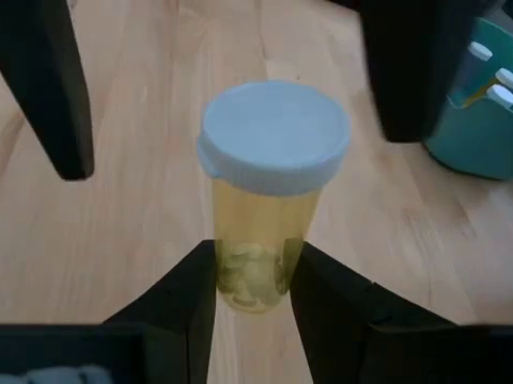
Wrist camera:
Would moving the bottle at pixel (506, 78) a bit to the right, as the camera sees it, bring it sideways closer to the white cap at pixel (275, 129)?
No
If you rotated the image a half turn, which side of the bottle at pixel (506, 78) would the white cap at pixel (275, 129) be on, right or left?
Right
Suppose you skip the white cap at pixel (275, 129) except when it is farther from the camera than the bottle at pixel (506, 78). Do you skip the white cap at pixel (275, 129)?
Yes
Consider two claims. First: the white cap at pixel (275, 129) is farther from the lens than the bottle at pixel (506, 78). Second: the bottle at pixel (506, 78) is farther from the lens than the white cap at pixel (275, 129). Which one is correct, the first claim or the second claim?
The second claim
